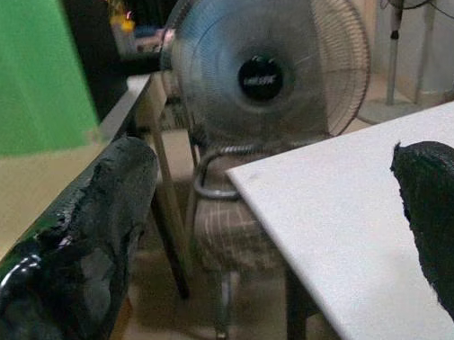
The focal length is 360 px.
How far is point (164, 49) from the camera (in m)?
0.76
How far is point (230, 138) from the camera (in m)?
0.82
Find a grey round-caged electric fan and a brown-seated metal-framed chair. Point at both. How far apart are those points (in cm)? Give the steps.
Grey round-caged electric fan: pixel (266, 60), depth ≈ 71.3 cm
Brown-seated metal-framed chair: pixel (233, 227), depth ≈ 75.6 cm
Offset across the image ≈ 34.5 cm
Depth offset = 75.6 - 71.3 = 4.3 cm
Total distance = √(offset across the image² + depth offset²) = √(34.5² + 4.3²) = 34.8 cm
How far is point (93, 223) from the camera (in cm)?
6.8
